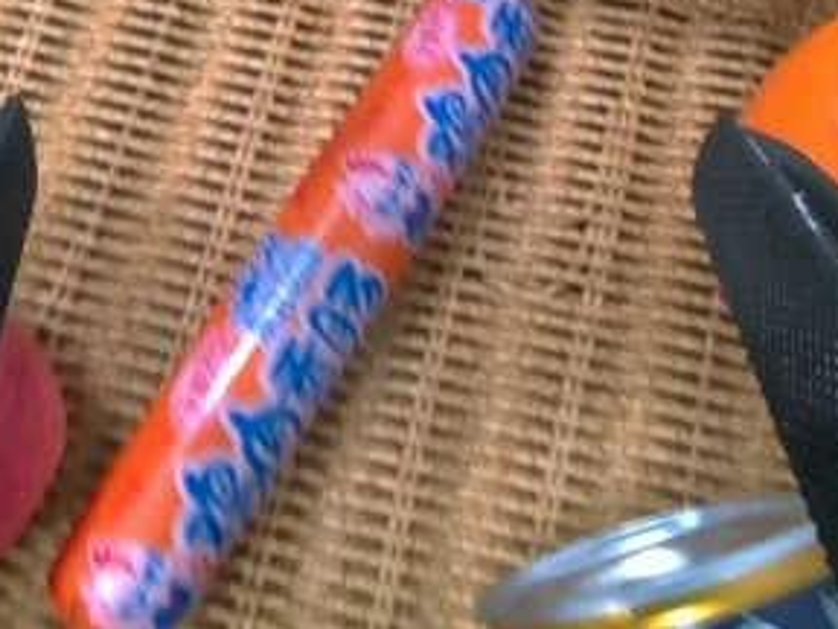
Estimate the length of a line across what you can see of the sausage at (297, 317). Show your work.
True size ≈ 2.7 cm
Endpoints: (240, 280), (350, 351)
Size in pixels = √((350 − 240)² + (351 − 280)²) = 131 px
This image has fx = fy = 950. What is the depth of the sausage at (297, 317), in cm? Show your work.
Distance = focal length × true size ÷ size in pixels = 950 × 2.7 ÷ 131 = 19.6 cm
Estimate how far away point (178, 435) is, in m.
0.184
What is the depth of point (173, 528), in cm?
17.8
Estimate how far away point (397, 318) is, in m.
0.221
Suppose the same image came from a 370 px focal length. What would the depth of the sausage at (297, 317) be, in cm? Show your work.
Distance = focal length × true size ÷ size in pixels = 370 × 2.7 ÷ 131 = 7.6 cm
